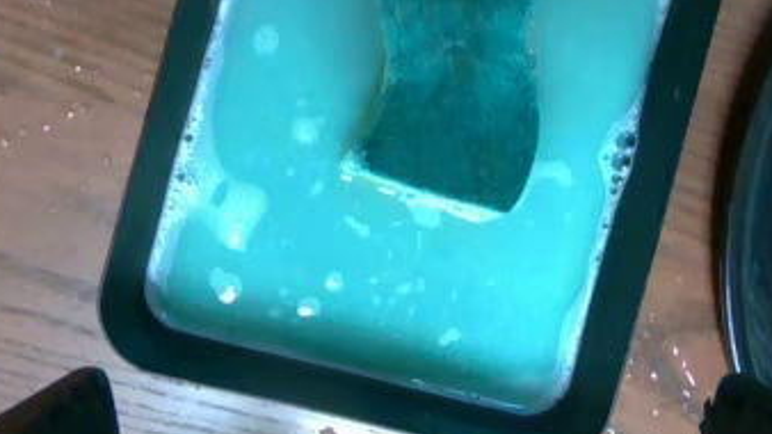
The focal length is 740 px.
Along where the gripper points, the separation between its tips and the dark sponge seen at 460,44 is 8.2 inches.
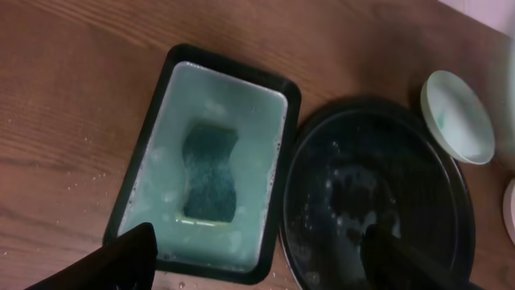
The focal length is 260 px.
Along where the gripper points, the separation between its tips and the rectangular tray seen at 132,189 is 7.3 inches.
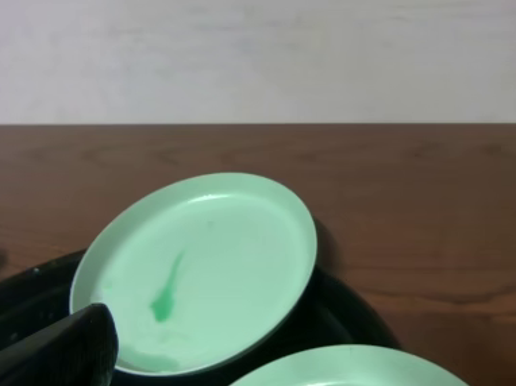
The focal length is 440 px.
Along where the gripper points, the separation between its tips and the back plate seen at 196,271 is 8.0 inches.
